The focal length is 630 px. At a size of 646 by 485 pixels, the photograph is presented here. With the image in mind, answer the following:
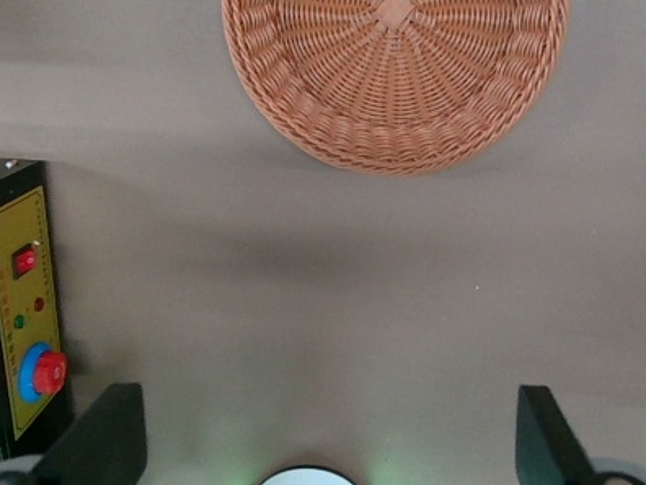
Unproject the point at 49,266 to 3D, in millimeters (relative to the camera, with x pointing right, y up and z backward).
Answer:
(-284, -24, -694)

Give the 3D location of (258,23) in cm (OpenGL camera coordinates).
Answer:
(-5.7, 19.6, -55.9)

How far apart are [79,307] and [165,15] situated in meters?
0.334

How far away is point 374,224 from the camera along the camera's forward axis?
653mm

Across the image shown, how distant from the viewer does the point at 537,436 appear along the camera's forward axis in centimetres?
12.5

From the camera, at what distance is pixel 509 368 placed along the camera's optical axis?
0.699 meters

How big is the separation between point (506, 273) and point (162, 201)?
366 millimetres

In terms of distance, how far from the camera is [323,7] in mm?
563

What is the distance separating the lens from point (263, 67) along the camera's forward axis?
0.562m

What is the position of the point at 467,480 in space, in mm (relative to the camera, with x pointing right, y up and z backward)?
(173, -282, -762)

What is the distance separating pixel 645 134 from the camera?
0.586 meters

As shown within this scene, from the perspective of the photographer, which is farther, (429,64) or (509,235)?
(509,235)

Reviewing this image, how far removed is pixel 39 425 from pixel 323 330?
313 mm

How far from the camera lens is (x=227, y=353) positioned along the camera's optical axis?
729mm

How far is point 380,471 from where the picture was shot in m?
0.769

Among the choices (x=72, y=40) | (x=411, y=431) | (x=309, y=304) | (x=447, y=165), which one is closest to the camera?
(x=447, y=165)

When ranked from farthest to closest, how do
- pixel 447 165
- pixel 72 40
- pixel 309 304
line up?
1. pixel 309 304
2. pixel 72 40
3. pixel 447 165

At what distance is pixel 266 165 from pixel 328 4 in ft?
0.561

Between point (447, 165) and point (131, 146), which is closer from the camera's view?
point (447, 165)

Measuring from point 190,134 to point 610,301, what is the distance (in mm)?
471

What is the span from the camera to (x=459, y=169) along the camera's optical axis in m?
0.620

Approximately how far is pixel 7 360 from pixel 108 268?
128mm
